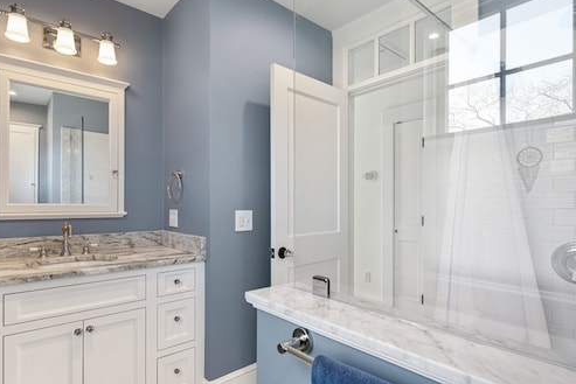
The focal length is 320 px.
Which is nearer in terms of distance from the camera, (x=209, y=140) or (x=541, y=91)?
(x=541, y=91)

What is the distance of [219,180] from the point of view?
73.8 inches

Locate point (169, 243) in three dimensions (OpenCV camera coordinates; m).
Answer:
(-0.84, 0.37, 2.17)

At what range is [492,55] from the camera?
1.52 metres

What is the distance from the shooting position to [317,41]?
2.35 metres

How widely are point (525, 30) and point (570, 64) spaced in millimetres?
286

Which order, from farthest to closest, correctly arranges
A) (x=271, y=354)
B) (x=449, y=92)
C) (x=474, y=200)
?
(x=449, y=92) → (x=474, y=200) → (x=271, y=354)

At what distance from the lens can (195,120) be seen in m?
1.97

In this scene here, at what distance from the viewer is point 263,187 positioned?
2116 millimetres

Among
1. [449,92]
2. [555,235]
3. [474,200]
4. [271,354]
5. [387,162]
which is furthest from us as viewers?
[387,162]

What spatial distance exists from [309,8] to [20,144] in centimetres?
199

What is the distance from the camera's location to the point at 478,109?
4.95ft

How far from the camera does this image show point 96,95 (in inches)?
80.4

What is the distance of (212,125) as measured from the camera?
1.87 metres

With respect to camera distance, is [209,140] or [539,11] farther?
[209,140]

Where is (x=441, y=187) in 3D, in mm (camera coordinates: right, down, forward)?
(745, -19, 1608)

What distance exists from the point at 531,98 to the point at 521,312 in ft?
2.69

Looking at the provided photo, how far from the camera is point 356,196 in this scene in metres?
2.20

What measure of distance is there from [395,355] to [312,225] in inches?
57.7

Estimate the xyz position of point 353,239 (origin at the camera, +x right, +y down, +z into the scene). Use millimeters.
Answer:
(431, 325, 2133)

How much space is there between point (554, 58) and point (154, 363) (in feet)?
7.41

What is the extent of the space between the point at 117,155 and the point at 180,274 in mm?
984

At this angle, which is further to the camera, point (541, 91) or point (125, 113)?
point (125, 113)
